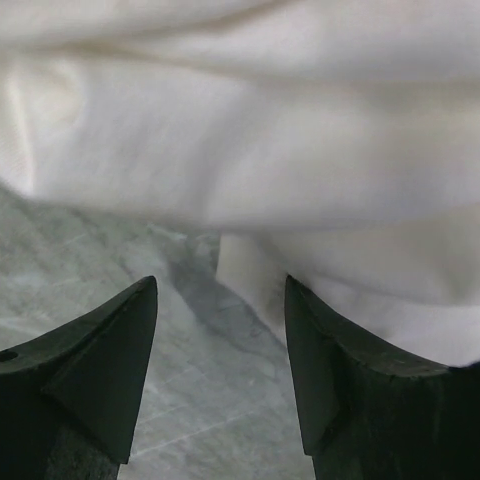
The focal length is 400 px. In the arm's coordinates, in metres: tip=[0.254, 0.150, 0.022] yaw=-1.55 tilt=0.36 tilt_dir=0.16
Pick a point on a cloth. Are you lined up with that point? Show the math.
Cloth: pixel (357, 140)
Spot straight below the gripper: (221, 268)
Gap right in the image ~ 0.032 m
Gap up in the image ~ 0.068 m
Image right, in the arm's axes = (cos(yaw), sin(yaw)) = (cos(-1.55), sin(-1.55)) = (0.021, -1.000)
Image up, in the arm's axes = (-sin(yaw), cos(yaw)) = (1.000, 0.021)
Move = gap right * image right + gap up * image up = 0.032 * (0.021, -1.000) + 0.068 * (1.000, 0.021) = (0.069, -0.031) m
New position = tip + move = (0.254, 0.150) + (0.069, -0.031) = (0.323, 0.119) m
Length of the move = sqrt(0.069**2 + (-0.031)**2) = 0.076 m
Lined up (within 0.02 m)? 0.076 >= 0.02, so no
